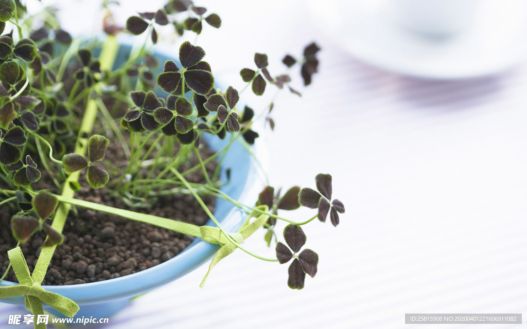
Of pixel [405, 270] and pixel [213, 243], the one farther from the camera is pixel [405, 270].
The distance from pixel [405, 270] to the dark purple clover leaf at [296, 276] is 136 mm.
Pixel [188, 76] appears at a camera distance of 322 mm.
